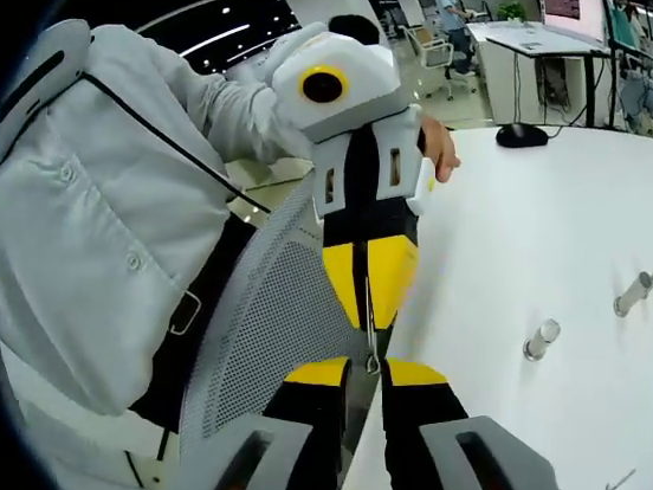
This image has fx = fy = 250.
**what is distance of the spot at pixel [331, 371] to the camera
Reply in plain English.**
The spot at pixel [331, 371] lies at roughly 9.3 cm from the camera.

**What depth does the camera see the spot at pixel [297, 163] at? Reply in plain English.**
From the lens, the spot at pixel [297, 163] is about 234.3 cm away.

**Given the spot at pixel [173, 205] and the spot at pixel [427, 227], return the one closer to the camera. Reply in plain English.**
Comparing how far the spot at pixel [173, 205] and the spot at pixel [427, 227] are from the camera, the nearer is the spot at pixel [173, 205].

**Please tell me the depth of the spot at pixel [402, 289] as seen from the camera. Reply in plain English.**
In this image, the depth of the spot at pixel [402, 289] is roughly 12.2 cm.

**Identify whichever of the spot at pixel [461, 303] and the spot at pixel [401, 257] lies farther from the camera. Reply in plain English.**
Of the spot at pixel [461, 303] and the spot at pixel [401, 257], the one sitting further away is the spot at pixel [461, 303].

